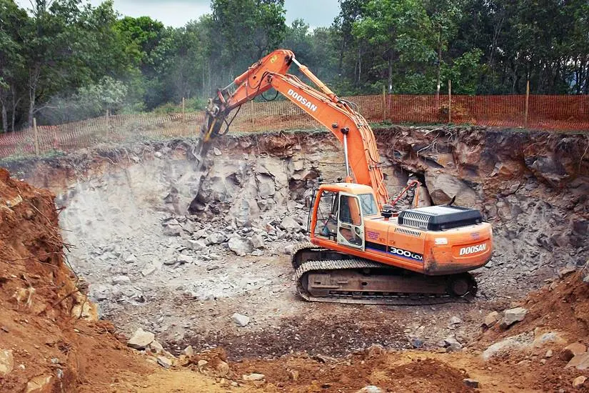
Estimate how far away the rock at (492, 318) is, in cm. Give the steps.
Edges: (482, 326), (499, 313)
Actual span ≈ 33.7 cm
Span in the image = √((499 - 482)² + (326 - 313)²) = 21 px
Focal length ≈ 510 px
Distance from the camera = focal length · actual span / span in the image = 510 · 33.7 / 21 = 818.4 cm
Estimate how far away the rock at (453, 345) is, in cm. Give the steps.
Edges: (444, 345), (462, 346)
Actual span ≈ 26.9 cm
Span in the image = √((462 - 444)² + (346 - 345)²) = 18 px
Distance from the camera = focal length · actual span / span in the image = 510 · 26.9 / 18 = 762.2 cm
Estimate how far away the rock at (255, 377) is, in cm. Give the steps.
Edges: (242, 377), (265, 377)
Actual span ≈ 29.4 cm
Span in the image = 265 - 242 = 23 px
Distance from the camera = focal length · actual span / span in the image = 510 · 29.4 / 23 = 651.9 cm
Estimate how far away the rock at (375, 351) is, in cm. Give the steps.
Edges: (366, 350), (386, 350)
Actual span ≈ 28.1 cm
Span in the image = 386 - 366 = 20 px
Distance from the camera = focal length · actual span / span in the image = 510 · 28.1 / 20 = 716.5 cm
